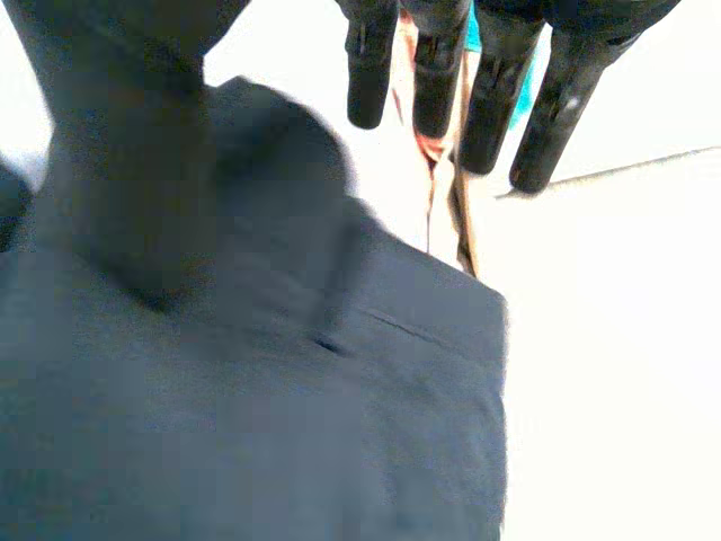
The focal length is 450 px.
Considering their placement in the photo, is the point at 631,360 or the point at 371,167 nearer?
the point at 371,167

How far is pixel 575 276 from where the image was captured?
2.366 ft

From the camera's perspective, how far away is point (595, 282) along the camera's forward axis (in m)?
0.700

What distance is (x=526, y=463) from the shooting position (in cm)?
59.0

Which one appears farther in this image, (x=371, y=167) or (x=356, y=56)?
(x=371, y=167)

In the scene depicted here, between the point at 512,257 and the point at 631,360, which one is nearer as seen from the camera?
the point at 631,360

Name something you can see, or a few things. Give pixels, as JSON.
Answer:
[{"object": "navy cloth", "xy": [282, 428]}]

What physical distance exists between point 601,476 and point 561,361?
0.160 metres

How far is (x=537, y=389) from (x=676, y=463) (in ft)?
0.580

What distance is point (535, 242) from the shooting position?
0.798 meters

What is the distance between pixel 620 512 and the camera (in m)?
0.515

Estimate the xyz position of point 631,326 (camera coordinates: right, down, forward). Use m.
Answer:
(0.396, 0.086, 0.634)

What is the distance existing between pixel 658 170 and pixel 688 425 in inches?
17.63

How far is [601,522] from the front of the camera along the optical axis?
0.517 m

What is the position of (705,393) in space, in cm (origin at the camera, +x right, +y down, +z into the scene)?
(43.4, 15.8, 54.6)

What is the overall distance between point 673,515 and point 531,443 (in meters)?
0.164

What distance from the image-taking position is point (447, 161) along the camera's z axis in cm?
49.8

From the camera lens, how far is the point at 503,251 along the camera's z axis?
81.7cm
